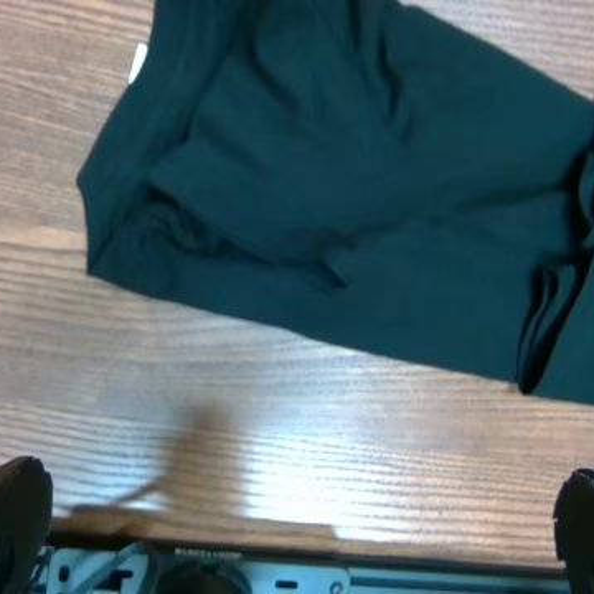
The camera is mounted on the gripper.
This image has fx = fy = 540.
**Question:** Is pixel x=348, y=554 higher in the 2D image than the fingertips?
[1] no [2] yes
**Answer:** 1

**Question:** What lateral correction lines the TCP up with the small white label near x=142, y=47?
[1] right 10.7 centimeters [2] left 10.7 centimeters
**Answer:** 2

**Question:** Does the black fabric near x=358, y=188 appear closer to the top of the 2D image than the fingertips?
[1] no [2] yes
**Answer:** 2

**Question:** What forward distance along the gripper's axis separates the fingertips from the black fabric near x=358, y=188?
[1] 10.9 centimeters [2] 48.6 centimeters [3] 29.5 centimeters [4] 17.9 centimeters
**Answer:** 3

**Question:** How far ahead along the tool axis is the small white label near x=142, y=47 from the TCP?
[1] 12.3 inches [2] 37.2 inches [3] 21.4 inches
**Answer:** 1

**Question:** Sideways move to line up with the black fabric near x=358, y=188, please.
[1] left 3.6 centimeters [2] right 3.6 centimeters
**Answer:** 2

